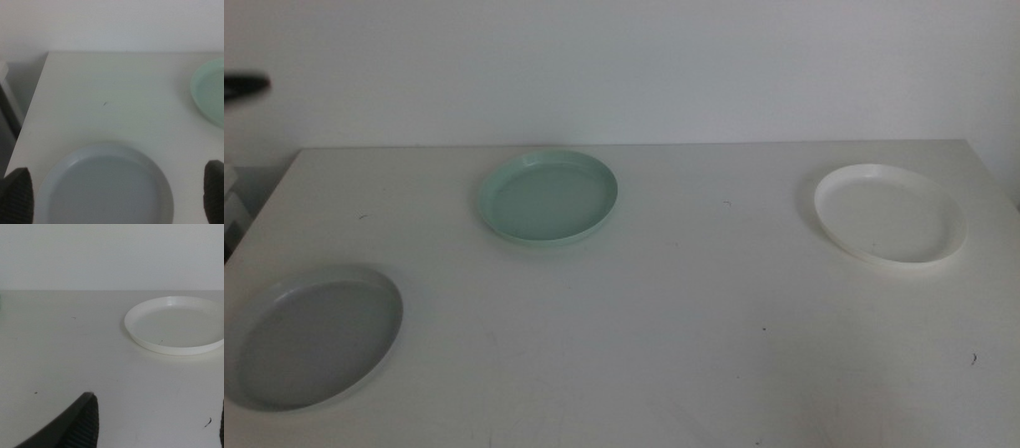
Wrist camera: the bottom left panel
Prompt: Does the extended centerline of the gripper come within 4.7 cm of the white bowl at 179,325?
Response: no

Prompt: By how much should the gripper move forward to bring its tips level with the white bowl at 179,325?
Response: approximately 36.0 cm

